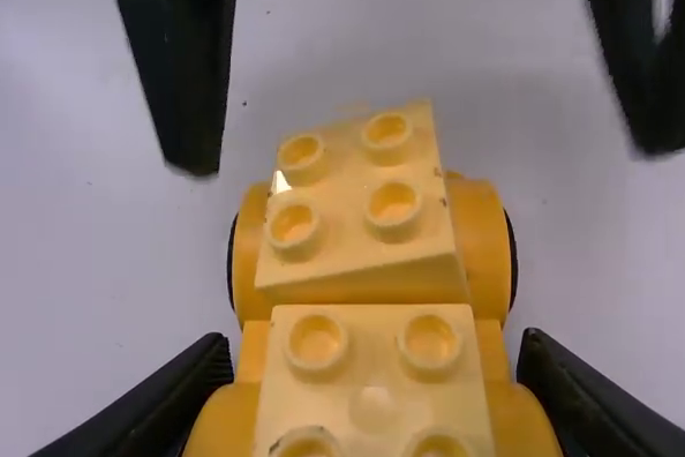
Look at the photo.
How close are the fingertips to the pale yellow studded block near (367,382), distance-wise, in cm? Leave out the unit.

3.2

